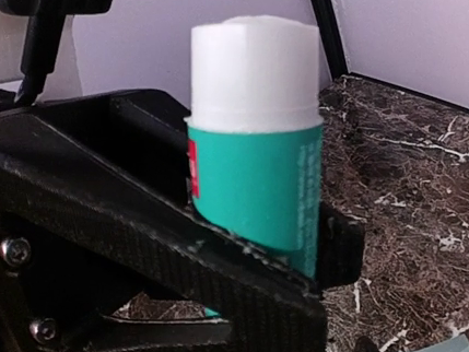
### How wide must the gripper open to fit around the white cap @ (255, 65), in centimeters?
In reality, the white cap @ (255, 65) is 2.1 centimeters wide.

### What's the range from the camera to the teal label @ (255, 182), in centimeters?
In this image, the depth of the teal label @ (255, 182) is roughly 5.8 centimeters.

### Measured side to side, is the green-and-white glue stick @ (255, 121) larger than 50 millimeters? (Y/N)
N

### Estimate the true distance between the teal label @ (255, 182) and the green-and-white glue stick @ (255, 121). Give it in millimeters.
The 3D distance between the teal label @ (255, 182) and the green-and-white glue stick @ (255, 121) comes to 9 millimeters.

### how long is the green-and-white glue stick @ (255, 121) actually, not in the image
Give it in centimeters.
At full length, the green-and-white glue stick @ (255, 121) measures close to 3.6 centimeters.

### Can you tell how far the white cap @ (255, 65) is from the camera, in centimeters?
The white cap @ (255, 65) lies at roughly 5.4 centimeters from the camera.

